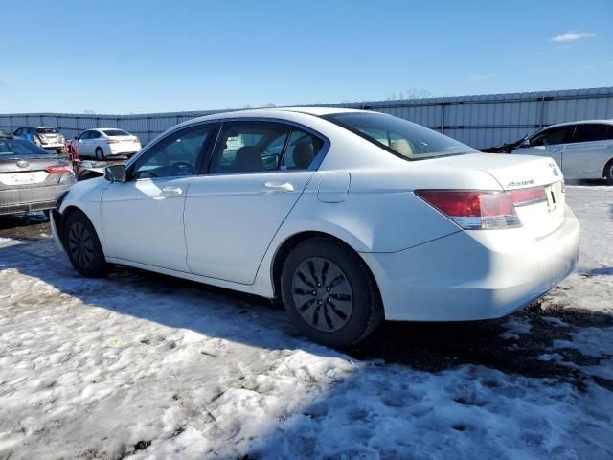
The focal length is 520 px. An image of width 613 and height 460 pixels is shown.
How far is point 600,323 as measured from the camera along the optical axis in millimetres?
3607

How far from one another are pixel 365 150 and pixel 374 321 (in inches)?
41.1

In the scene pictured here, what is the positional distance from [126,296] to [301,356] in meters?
2.08

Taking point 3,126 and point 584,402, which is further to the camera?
point 3,126

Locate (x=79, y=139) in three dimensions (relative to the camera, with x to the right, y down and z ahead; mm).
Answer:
(-11508, -4579, 26094)

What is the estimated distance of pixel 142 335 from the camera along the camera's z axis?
3617mm

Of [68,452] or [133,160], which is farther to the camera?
[133,160]

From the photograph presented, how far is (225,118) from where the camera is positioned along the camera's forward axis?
4.03 meters

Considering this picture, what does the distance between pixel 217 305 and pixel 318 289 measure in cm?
131

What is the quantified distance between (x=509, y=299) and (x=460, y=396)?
0.59m

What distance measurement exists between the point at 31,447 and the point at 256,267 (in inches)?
66.1

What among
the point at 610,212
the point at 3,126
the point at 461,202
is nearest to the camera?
the point at 461,202

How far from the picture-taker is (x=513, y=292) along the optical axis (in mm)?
2807

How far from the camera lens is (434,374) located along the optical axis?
2.93 meters

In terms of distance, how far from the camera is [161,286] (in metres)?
4.89

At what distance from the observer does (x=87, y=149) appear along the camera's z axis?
83.2ft

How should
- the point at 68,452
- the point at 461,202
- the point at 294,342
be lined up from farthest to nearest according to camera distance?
the point at 294,342 > the point at 461,202 > the point at 68,452

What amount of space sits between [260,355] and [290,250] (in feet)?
2.29

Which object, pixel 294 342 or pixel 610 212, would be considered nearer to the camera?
pixel 294 342

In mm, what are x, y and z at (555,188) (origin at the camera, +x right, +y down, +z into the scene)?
(1599, -268, 3318)

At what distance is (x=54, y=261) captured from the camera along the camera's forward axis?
6.01 meters

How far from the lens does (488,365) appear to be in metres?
3.03

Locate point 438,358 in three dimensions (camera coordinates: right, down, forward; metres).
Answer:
(0.80, 0.79, 3.15)
